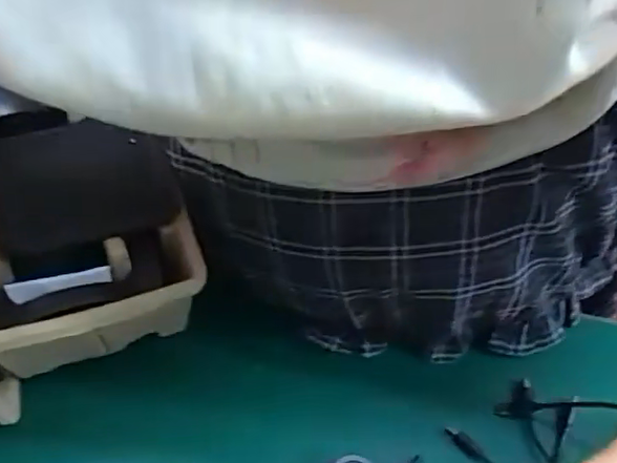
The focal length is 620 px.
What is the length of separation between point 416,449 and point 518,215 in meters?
0.17

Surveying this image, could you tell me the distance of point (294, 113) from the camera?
0.641 ft

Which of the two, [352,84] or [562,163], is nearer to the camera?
[352,84]

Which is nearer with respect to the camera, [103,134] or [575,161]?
[575,161]

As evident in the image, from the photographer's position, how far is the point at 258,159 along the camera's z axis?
0.32m

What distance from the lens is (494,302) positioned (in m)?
0.38

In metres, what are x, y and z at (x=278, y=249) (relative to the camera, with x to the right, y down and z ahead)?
(-0.017, 0.012, 0.366)

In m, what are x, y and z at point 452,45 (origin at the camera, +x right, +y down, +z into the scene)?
(0.040, -0.049, 0.179)

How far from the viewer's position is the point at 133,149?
39.9cm

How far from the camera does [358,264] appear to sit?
0.35 meters

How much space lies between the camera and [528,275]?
370 mm

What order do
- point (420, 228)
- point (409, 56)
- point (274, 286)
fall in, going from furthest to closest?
point (274, 286), point (420, 228), point (409, 56)

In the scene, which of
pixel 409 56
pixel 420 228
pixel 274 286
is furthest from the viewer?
pixel 274 286

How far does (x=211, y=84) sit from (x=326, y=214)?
0.15 metres

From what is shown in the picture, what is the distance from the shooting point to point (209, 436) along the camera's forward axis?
41.8 cm

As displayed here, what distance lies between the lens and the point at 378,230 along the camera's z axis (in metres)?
0.33

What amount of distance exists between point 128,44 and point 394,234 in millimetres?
181

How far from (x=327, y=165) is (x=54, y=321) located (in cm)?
17.0

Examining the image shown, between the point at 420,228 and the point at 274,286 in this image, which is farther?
the point at 274,286

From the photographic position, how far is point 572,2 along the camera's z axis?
16.4 cm

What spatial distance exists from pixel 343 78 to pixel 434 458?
28.7 centimetres

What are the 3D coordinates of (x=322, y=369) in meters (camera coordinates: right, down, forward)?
(0.011, 0.099, 0.435)

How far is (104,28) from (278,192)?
0.530 ft
